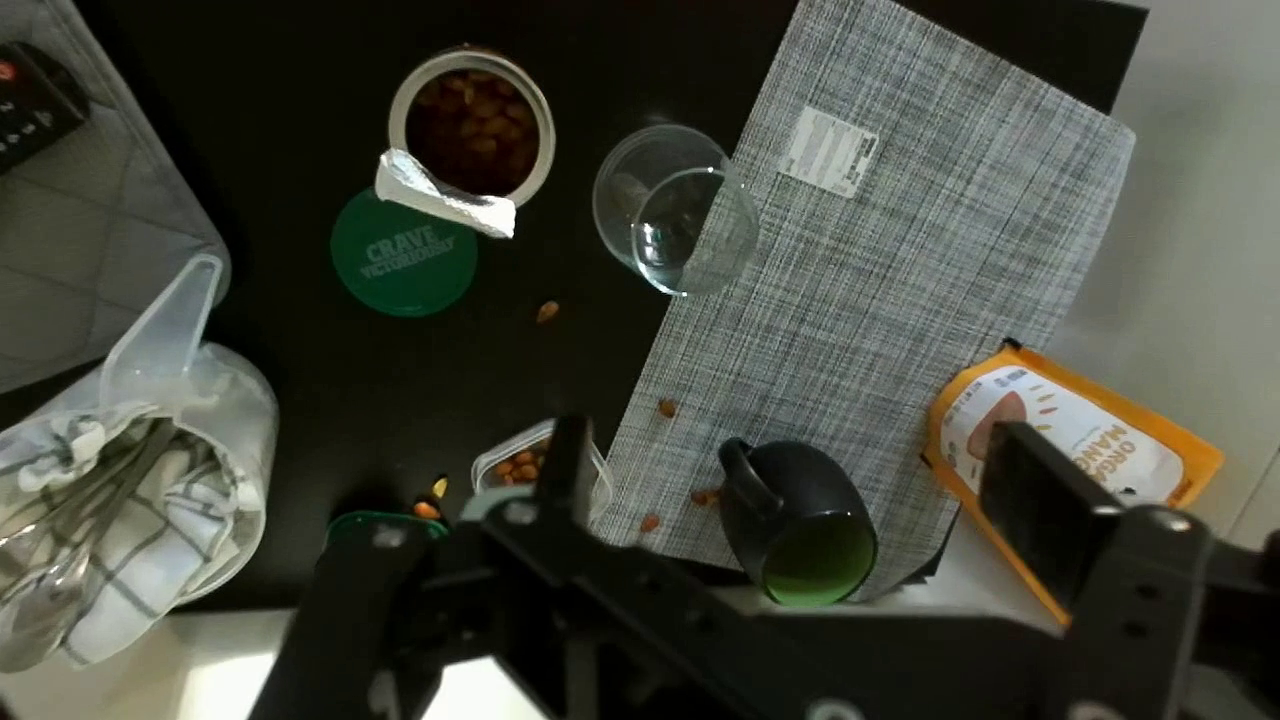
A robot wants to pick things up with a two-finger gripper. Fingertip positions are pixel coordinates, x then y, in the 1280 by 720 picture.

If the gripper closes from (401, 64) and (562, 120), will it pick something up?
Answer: Yes

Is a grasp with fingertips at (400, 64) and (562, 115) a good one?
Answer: Yes

